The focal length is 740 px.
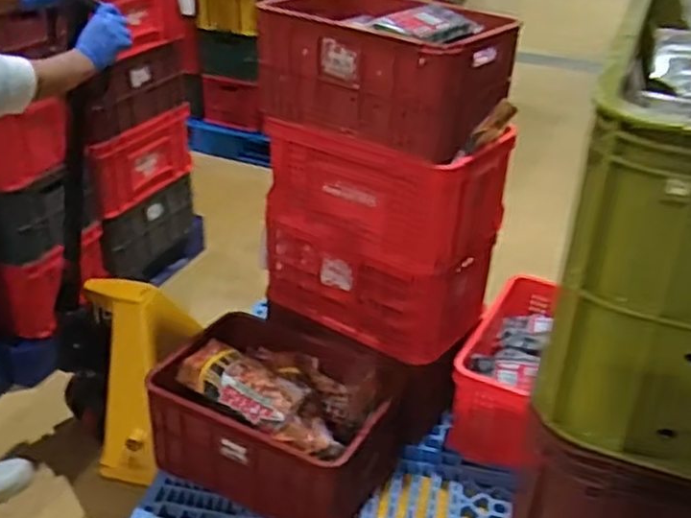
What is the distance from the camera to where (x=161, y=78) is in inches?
92.93

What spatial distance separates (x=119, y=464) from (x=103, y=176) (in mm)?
953

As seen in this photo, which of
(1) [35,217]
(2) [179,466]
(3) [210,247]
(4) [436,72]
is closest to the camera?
(4) [436,72]

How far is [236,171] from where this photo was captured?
275.9 cm

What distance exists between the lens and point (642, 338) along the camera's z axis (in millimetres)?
467

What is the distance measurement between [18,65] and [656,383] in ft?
3.642

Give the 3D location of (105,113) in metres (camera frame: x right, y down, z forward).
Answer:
(-0.731, -0.442, 2.225)

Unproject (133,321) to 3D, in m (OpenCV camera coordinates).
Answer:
(-0.517, 0.153, 1.797)

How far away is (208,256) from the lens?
2.817 m

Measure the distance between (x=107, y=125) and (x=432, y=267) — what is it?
4.001 ft

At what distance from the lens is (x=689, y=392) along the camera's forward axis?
47.9 centimetres

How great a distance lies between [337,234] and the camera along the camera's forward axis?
1.690m

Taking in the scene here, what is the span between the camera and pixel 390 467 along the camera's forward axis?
170.6cm

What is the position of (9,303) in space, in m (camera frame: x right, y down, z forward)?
(-0.932, 0.124, 2.030)

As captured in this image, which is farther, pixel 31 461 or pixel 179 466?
pixel 31 461

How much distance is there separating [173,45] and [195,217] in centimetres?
66.4

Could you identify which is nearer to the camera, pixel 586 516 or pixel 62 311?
pixel 586 516

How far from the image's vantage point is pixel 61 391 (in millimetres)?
2048

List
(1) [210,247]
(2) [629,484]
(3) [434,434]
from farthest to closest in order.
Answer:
1. (1) [210,247]
2. (3) [434,434]
3. (2) [629,484]

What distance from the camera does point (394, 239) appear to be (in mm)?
1584

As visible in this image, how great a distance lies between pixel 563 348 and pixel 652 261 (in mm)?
98

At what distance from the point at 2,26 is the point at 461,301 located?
4.053ft

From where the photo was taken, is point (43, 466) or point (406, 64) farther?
point (43, 466)
